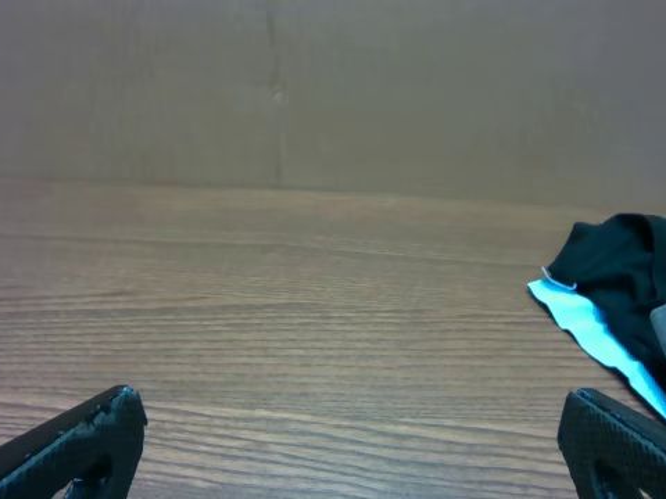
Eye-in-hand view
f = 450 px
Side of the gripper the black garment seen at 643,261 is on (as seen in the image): right
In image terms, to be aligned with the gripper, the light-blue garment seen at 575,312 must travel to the left.
